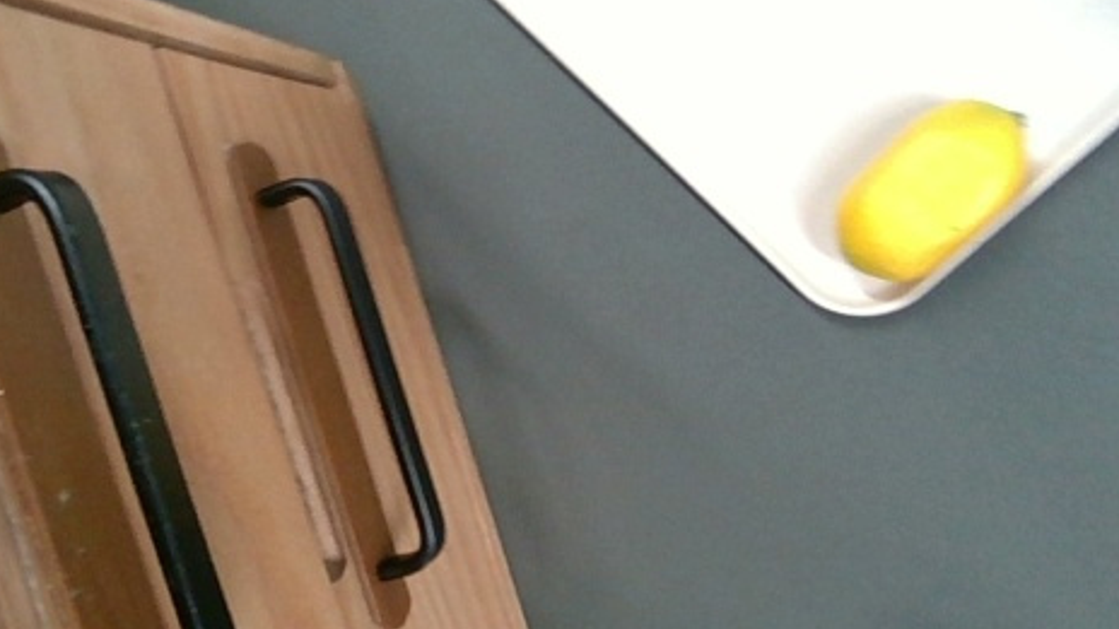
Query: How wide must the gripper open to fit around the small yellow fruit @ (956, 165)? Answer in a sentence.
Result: Side to side, the width of the small yellow fruit @ (956, 165) is about 0.049 m.
